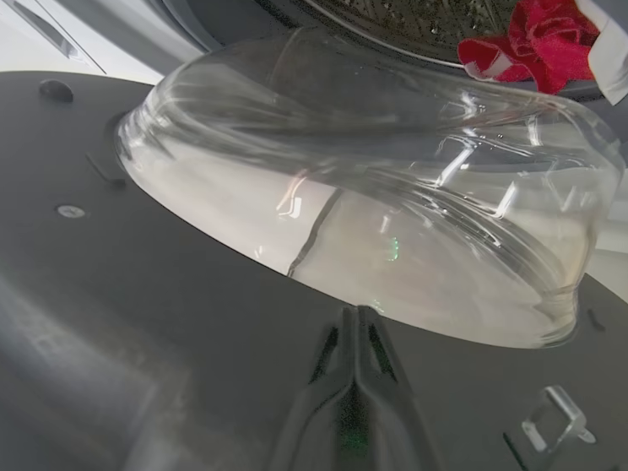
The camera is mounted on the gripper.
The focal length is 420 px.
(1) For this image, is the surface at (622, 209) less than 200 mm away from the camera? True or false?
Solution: False.
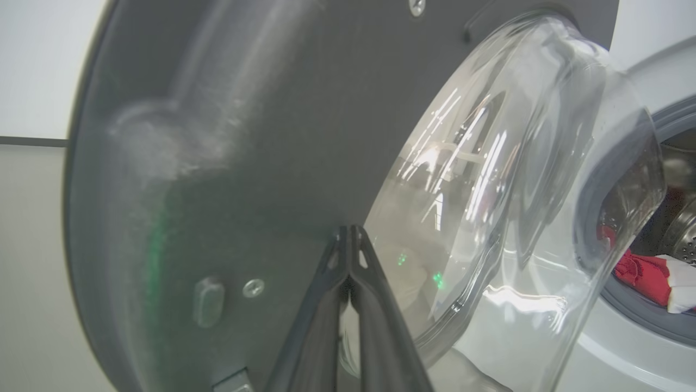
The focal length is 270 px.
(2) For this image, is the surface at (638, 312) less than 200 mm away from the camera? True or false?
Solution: False.
